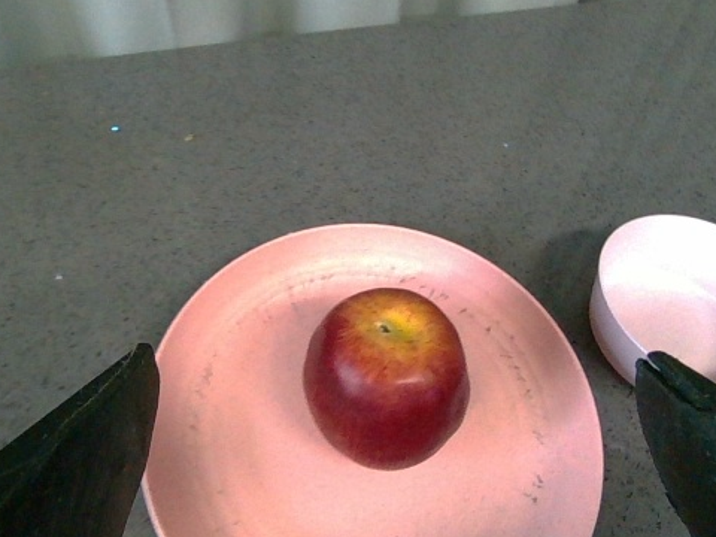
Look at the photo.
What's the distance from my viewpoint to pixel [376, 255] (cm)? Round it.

36 cm

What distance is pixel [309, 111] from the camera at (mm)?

467 mm

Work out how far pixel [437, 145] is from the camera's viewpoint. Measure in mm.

454 mm

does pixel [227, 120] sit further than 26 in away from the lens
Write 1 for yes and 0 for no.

0

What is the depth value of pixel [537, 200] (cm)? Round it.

43 cm

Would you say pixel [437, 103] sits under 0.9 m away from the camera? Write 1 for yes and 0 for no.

1

